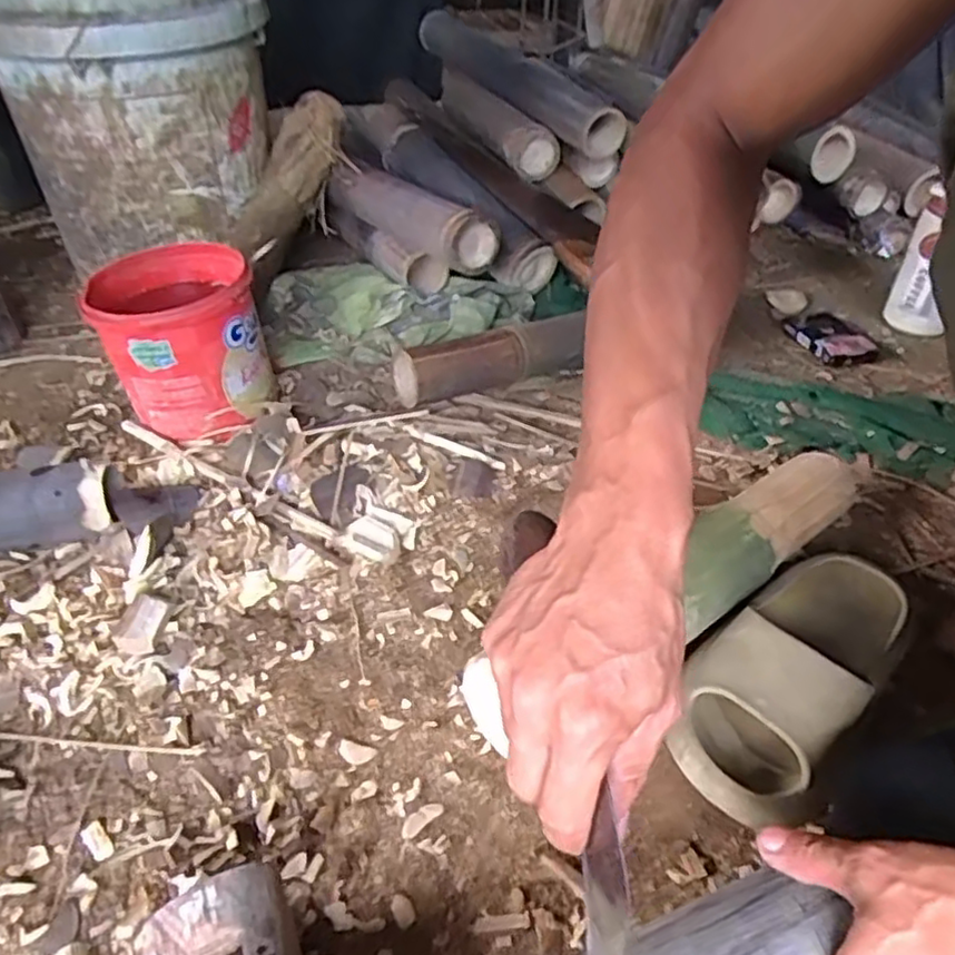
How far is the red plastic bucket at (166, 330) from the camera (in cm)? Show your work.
Edge pixels: (143, 250), (234, 431)
True span: about 18.9 cm
Apparent span = sqrt((234 - 143)^2 + (431 - 250)^2) = 203 px
Focal length: about 750 px
Depth = focal length * true span / apparent span = 750 * 18.9 / 203 = 69.8 cm
